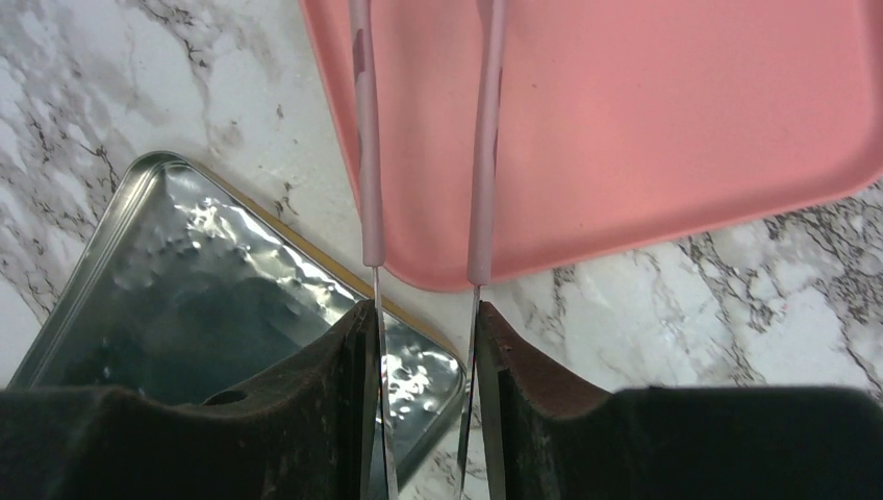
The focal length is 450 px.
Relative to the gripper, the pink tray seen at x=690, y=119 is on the right.
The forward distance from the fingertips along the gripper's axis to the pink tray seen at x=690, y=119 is 8.0 cm.
